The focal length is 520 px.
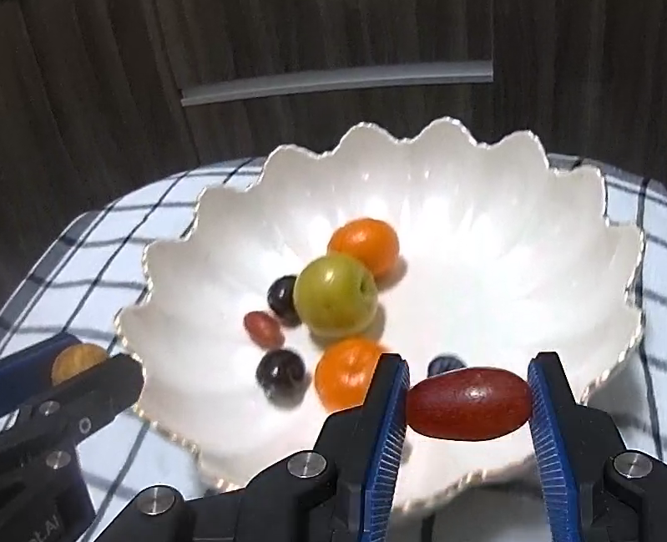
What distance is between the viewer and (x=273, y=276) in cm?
35.8

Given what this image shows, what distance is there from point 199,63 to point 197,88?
0.170 ft

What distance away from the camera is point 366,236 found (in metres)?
0.317

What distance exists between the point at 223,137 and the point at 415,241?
0.719m

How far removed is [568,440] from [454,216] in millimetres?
282

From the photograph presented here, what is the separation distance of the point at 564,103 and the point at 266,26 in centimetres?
52.3

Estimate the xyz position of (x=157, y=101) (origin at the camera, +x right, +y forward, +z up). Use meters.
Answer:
(-0.368, 0.954, 0.322)

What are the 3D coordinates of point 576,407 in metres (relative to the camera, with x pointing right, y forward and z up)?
(0.044, 0.087, -0.027)

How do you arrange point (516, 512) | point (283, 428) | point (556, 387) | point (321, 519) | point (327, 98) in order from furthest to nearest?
point (327, 98), point (283, 428), point (516, 512), point (556, 387), point (321, 519)

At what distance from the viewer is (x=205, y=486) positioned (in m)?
0.258

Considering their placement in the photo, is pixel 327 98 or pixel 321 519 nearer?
pixel 321 519

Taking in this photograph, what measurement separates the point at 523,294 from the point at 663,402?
106 millimetres

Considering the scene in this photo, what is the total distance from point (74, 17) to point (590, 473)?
1121mm

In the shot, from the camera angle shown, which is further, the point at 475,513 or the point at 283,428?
the point at 283,428

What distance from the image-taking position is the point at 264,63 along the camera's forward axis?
0.851 m

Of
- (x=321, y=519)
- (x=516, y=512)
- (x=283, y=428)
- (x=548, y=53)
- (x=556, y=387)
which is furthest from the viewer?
(x=548, y=53)

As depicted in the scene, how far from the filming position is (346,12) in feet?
2.465

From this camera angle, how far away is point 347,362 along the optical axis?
24.7 centimetres

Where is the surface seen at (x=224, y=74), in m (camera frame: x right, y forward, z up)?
(-0.213, 0.884, 0.347)

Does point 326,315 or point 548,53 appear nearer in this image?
point 326,315

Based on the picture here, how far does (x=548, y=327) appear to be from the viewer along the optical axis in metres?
0.261

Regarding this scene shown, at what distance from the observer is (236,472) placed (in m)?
0.209

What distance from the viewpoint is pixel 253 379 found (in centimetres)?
29.8
